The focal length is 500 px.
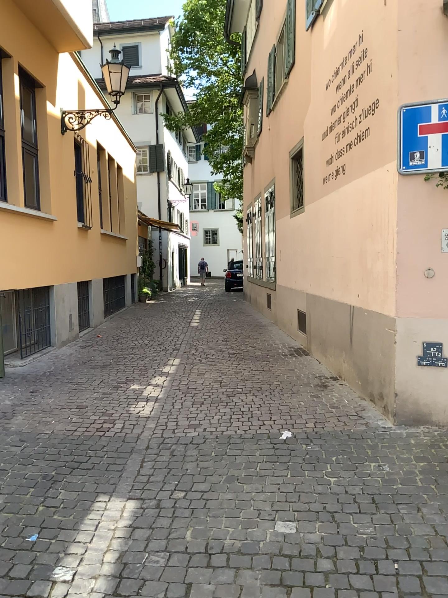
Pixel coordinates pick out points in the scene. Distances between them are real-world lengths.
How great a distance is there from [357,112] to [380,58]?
0.63m

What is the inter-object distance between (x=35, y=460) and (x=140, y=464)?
773mm

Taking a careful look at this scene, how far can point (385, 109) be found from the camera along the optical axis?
4168mm

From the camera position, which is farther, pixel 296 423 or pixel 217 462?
pixel 296 423

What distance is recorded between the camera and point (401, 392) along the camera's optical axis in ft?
14.0

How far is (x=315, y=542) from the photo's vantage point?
2.56m

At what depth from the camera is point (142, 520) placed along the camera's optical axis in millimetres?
2838

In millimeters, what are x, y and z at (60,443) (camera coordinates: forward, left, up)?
(3941, 1302, -1161)

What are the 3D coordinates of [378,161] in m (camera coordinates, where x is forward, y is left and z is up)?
(4.35, -1.34, 1.19)

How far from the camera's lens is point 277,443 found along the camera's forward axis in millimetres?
3900

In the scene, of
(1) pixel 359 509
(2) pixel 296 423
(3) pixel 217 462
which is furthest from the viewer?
(2) pixel 296 423

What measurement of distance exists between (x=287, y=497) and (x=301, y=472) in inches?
14.9

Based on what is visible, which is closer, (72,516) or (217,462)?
(72,516)

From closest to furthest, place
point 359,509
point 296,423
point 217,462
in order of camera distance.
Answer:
point 359,509 → point 217,462 → point 296,423

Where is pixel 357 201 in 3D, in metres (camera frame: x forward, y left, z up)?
(4.83, -1.28, 0.94)

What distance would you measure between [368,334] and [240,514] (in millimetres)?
2381

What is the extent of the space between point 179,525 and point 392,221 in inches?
115

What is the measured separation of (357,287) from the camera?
16.2 feet

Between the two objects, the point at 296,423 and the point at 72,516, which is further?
the point at 296,423

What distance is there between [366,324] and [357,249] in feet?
2.44

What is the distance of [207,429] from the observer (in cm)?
427

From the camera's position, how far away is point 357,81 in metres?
4.83

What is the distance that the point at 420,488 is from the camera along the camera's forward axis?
120 inches
